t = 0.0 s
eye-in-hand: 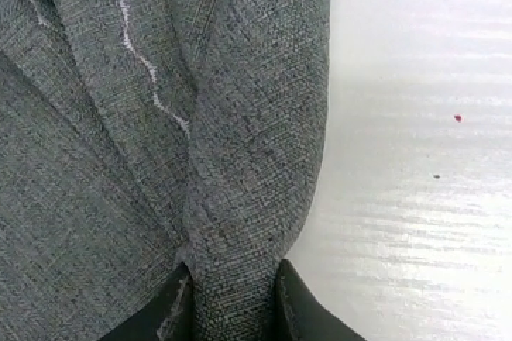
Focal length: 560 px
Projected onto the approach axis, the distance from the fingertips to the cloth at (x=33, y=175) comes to 0.047 metres.
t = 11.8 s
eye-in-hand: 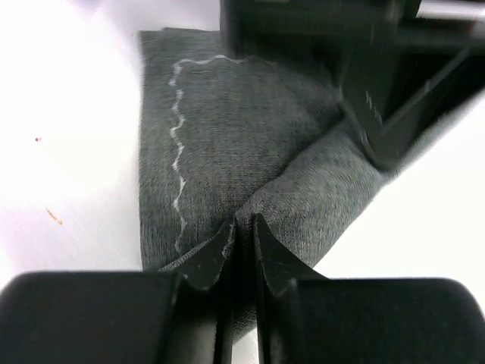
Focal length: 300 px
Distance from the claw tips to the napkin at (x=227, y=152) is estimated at 0.042 metres.
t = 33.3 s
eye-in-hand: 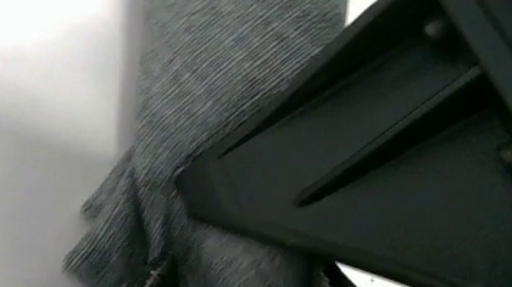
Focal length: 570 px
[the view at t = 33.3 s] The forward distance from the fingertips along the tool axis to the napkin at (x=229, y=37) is 0.041 metres.
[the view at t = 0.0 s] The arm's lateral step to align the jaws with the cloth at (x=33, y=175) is 0.064 metres left.
